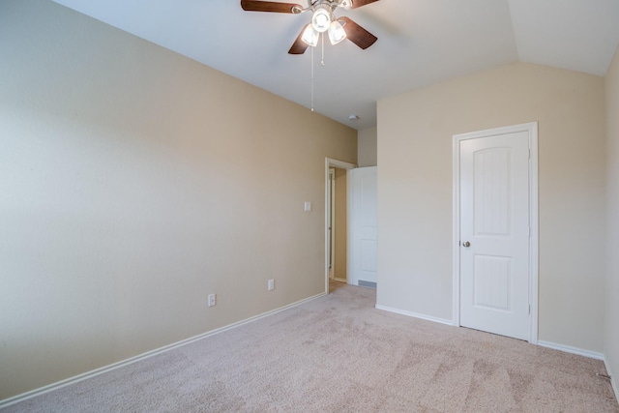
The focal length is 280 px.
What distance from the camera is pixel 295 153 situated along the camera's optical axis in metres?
3.64

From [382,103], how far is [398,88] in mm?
321

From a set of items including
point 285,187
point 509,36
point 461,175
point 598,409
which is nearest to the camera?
point 598,409

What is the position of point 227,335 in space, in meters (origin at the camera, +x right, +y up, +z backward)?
(-0.80, -1.26, -2.71)

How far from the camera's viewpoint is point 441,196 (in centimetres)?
304

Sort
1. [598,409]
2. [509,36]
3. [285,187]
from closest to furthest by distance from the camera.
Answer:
[598,409] → [509,36] → [285,187]

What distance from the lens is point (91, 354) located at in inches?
79.7

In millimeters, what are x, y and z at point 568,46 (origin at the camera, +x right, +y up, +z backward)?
(1929, 1190, -2074)

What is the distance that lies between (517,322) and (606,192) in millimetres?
1325

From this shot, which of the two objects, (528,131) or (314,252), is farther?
(314,252)

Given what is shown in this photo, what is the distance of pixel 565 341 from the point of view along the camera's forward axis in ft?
7.81

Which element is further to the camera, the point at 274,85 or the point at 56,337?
the point at 274,85

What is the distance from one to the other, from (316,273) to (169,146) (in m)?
2.49

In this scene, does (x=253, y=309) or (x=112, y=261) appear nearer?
(x=112, y=261)

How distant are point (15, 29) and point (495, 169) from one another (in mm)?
3893

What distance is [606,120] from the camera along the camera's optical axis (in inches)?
85.7

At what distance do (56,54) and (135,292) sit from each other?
70.7 inches

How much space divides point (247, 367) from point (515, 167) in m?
2.96

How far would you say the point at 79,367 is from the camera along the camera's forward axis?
1978 mm

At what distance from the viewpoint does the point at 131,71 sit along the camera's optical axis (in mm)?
2230

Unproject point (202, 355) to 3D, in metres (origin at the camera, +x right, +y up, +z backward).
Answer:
(-0.90, -1.25, -2.33)

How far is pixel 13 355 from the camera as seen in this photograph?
174 centimetres

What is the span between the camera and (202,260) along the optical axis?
2.66 m
